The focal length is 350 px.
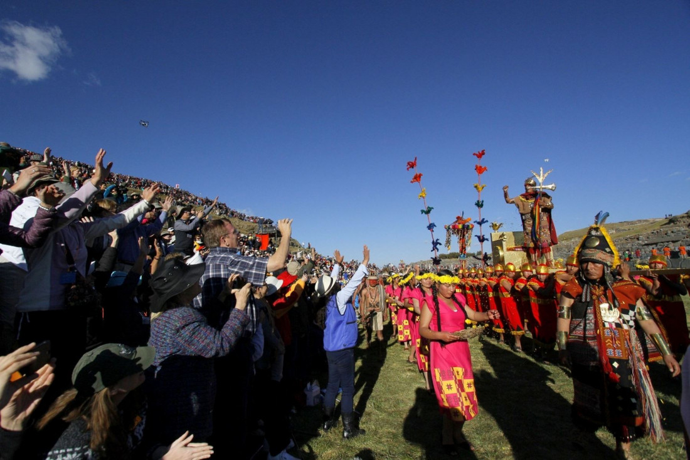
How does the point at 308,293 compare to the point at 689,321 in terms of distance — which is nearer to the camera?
the point at 308,293

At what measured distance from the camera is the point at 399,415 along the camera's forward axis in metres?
5.26

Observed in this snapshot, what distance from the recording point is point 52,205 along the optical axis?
9.02 ft

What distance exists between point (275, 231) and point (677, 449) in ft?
17.4

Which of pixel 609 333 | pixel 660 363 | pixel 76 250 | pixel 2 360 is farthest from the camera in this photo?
pixel 660 363

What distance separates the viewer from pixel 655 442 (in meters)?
3.58

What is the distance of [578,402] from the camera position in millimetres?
3918

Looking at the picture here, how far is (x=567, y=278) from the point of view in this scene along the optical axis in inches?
221

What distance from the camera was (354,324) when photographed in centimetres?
491

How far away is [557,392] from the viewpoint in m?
5.70

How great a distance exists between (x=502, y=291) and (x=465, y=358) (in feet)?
17.5

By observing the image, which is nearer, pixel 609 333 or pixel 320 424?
pixel 609 333

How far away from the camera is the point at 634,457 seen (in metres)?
3.68

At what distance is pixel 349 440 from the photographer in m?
4.50

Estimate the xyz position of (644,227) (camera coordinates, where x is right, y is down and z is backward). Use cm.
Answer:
(3292, -31, -3822)

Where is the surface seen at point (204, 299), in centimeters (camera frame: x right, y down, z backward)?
(-127, 63, -314)

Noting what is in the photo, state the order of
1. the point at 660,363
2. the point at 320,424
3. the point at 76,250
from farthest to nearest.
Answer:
the point at 660,363, the point at 320,424, the point at 76,250

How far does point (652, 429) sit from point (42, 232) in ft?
18.6

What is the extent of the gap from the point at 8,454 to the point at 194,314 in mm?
1027

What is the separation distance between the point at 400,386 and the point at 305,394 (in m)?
1.89

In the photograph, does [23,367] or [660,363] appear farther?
[660,363]

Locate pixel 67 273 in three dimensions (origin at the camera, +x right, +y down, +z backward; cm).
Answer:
(-217, 34, -272)

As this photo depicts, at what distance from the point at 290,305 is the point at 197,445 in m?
3.00
